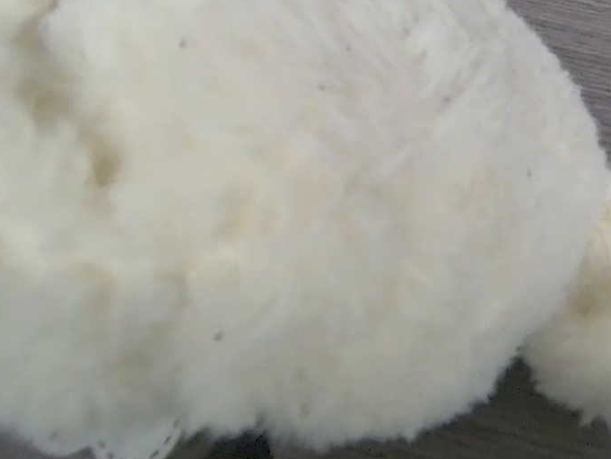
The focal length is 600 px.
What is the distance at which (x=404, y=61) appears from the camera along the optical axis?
9.5 cm

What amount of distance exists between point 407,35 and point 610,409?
0.348ft

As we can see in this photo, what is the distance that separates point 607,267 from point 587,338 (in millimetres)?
17

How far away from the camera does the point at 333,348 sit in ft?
0.312

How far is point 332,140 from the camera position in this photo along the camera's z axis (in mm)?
90

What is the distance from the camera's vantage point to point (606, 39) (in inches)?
7.97

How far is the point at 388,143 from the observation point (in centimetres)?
9.1

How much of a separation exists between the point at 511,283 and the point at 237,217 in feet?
0.143

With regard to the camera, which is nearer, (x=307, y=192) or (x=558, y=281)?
(x=307, y=192)

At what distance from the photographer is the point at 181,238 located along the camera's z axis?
0.093 m

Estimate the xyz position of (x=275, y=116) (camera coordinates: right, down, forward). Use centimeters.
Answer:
(-0.4, -1.5, 9.2)

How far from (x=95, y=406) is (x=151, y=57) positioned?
0.148 ft

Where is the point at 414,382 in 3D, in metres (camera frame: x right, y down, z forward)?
(0.017, 0.022, 0.100)

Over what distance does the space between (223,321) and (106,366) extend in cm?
1.5

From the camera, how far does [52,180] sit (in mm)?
92

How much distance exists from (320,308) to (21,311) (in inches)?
1.40

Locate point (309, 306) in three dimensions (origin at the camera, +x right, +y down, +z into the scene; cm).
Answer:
(0.1, 1.0, 9.2)

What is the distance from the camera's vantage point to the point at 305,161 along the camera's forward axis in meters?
0.090

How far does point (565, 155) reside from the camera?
0.103 metres
